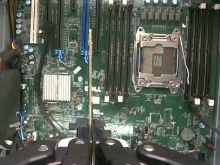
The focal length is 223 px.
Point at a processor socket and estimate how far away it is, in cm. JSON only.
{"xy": [158, 59], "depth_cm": 34.7}
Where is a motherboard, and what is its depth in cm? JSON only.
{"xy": [153, 118], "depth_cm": 35.3}
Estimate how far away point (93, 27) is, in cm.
35.7
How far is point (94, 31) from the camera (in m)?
0.36
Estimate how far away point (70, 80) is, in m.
0.36
